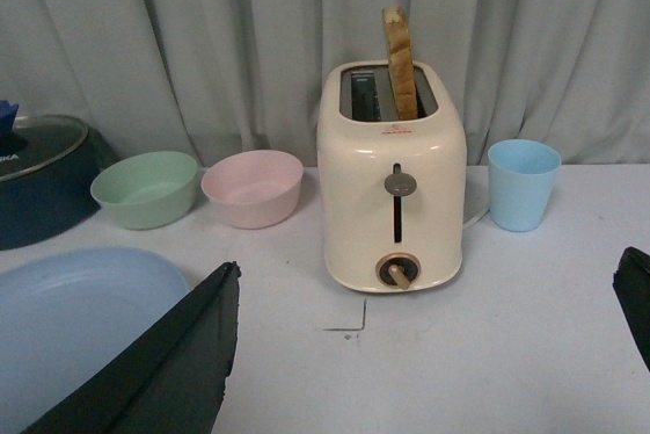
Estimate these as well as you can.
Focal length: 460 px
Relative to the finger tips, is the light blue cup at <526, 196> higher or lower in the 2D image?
In the 2D image, the light blue cup at <526, 196> appears higher than the finger tips.

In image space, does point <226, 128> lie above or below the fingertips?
Point <226, 128> appears above the fingertips in the camera image.

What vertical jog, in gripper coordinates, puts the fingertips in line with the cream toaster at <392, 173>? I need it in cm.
Shift 11.6 cm down.

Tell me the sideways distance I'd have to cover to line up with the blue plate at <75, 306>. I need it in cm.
Around 27.6 cm left.

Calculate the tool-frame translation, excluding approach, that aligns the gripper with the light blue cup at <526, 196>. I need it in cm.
Shift 15.2 cm right and 20.1 cm down.

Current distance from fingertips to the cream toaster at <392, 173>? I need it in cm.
approx 25.5 cm

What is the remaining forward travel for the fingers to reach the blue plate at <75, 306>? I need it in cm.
Still 21.5 cm.

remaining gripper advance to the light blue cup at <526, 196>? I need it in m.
About 0.320 m.

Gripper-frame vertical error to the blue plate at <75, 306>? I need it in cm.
Shift 25.2 cm down.

